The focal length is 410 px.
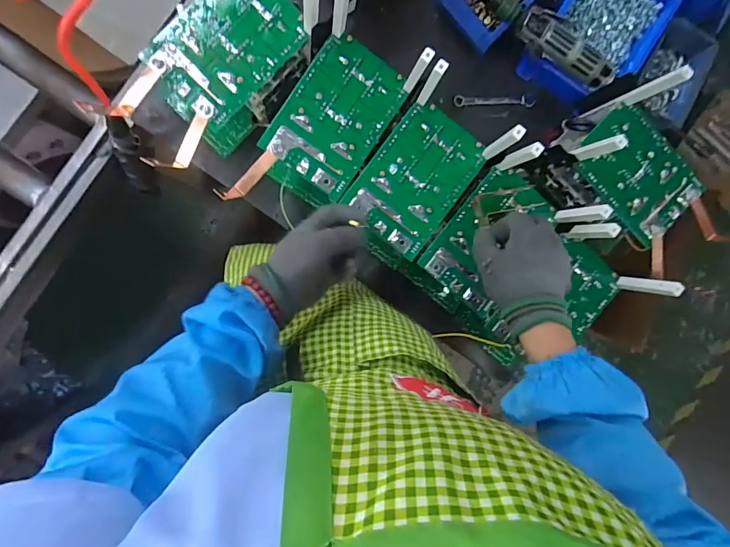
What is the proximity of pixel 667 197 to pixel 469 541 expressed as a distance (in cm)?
54.4

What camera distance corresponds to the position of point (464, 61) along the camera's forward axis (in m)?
0.612

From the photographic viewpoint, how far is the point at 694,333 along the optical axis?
1471 mm

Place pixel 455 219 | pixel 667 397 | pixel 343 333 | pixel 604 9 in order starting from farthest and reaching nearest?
pixel 667 397
pixel 604 9
pixel 455 219
pixel 343 333

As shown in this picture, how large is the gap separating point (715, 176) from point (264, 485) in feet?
5.784

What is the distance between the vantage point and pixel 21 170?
0.599 m

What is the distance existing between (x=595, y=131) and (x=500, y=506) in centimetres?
49.7

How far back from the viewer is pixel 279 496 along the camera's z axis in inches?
7.40

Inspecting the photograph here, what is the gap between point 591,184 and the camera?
52.0 centimetres

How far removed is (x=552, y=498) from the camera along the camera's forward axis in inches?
7.68

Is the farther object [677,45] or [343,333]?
[677,45]

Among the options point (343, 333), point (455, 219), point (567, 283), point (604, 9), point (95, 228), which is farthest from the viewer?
point (95, 228)

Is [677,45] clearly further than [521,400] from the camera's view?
Yes

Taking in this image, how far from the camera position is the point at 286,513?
0.181 m

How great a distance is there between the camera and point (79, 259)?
124.4 cm

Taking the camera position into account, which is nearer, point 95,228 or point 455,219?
point 455,219

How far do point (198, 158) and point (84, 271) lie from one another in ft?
3.033

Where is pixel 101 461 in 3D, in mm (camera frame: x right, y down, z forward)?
(-176, 125, 271)

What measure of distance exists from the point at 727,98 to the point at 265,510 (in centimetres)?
89.2

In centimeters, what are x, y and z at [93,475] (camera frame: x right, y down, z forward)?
(-17.8, 13.2, 26.6)

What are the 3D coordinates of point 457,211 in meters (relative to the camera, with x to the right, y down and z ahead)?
(0.113, -0.076, 0.503)

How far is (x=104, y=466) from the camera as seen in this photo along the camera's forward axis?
0.271m

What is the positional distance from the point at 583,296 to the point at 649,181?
168mm
